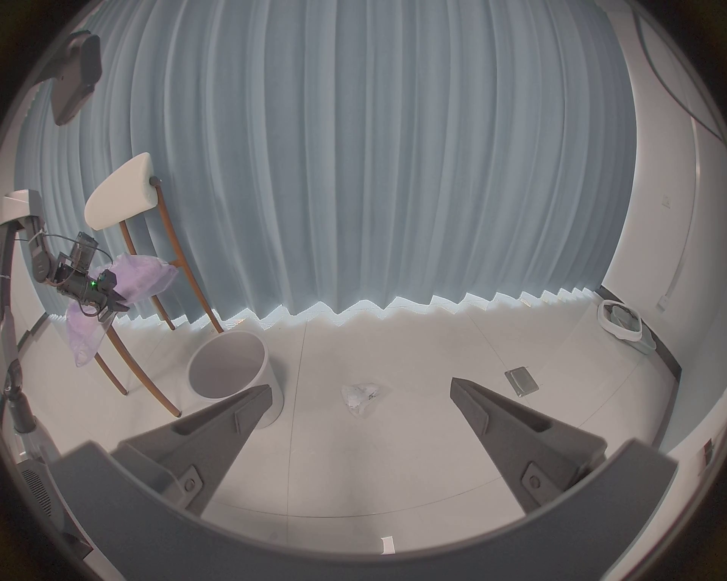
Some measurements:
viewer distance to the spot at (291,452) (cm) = 41
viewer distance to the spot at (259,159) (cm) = 52
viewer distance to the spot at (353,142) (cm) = 54
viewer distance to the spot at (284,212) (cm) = 63
